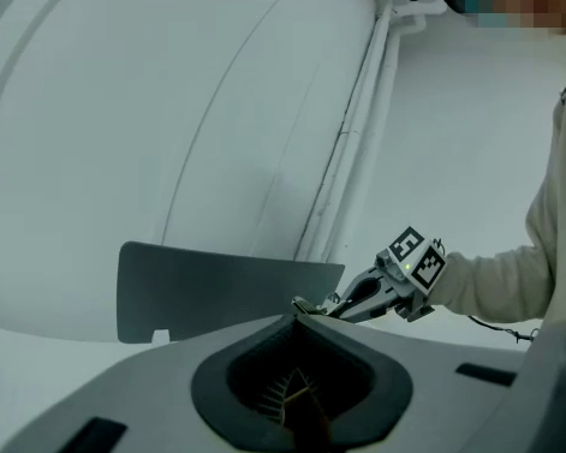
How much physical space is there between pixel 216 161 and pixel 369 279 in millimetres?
441

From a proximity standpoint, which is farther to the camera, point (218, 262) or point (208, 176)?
point (208, 176)

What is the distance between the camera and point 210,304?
15.86 inches

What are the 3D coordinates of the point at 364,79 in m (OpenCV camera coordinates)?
(0.383, -0.714, 0.688)

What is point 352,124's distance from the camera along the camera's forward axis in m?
0.668

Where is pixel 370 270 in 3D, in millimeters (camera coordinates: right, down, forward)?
(166, 85, 316)

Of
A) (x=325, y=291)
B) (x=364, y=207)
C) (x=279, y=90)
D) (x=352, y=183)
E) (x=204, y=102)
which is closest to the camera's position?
(x=204, y=102)

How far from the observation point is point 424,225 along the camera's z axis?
798mm

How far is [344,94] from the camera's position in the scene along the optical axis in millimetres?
690

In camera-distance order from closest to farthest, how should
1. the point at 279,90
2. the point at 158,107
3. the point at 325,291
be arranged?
the point at 158,107
the point at 279,90
the point at 325,291

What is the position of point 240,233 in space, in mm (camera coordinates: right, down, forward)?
(-129, 22, 550)

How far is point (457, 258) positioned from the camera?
0.231 m

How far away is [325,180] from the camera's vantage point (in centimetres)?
72.6

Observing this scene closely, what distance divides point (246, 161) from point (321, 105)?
0.399m

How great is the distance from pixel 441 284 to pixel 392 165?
36.91 inches

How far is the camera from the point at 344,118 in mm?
725

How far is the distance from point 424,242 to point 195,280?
16.73 inches

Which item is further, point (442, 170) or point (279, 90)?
point (442, 170)

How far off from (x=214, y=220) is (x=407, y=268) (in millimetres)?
453

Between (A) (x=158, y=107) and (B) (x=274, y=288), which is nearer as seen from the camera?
(A) (x=158, y=107)

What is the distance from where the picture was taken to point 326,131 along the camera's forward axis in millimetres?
676

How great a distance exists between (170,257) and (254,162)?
1.119 ft

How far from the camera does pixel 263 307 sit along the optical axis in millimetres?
531
